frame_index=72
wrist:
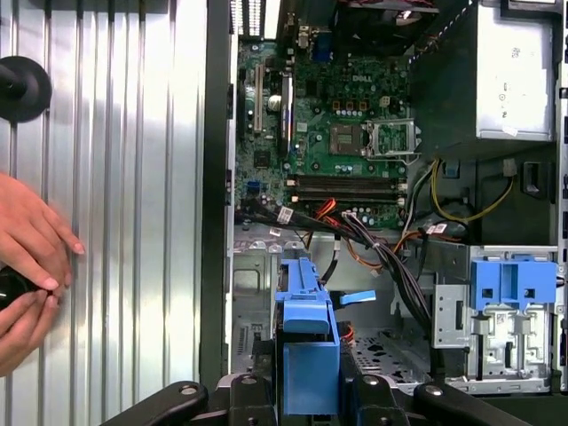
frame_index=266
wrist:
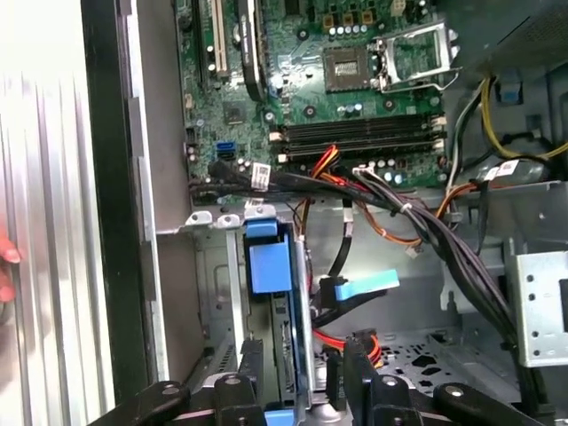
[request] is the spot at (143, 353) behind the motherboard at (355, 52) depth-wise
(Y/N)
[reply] N
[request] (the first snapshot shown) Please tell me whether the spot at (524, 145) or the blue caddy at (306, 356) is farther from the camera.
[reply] spot at (524, 145)
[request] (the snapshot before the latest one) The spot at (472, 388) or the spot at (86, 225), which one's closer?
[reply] spot at (472, 388)
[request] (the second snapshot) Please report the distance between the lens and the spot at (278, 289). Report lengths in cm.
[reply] 19.5
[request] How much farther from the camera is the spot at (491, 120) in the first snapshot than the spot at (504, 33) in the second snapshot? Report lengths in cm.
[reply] 10.1
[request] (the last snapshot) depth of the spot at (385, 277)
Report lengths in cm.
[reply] 16.4
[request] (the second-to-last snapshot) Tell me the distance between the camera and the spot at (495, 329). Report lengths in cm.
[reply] 33.6
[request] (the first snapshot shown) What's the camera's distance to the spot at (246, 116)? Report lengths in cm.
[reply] 45.4
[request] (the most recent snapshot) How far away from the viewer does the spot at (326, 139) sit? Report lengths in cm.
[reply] 32.8
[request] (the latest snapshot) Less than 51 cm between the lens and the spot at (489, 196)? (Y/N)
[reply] Y
